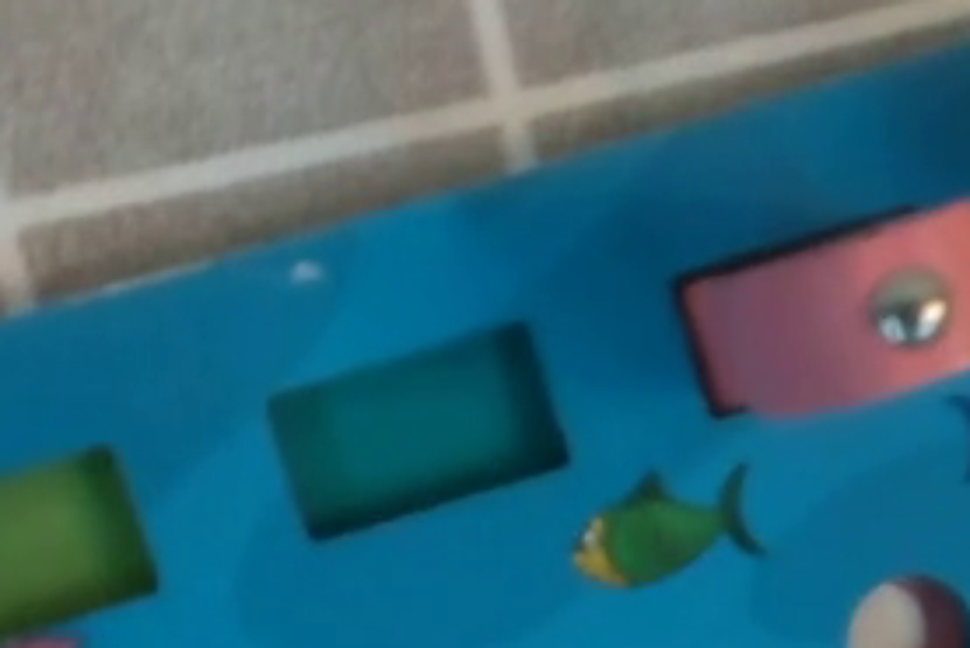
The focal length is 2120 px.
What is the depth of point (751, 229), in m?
0.20
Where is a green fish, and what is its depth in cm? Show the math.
Position in the image: (646, 537)
Opposite edges: (578, 546), (741, 505)
Span in pixels = sqrt((741 - 578)^2 + (546 - 505)^2) = 168 px
Real span ≈ 1.6 cm
Distance from the camera = focal length * real span / span in pixels = 2120 * 1.6 / 168 = 20.2 cm
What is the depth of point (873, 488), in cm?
20.3
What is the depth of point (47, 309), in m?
0.19
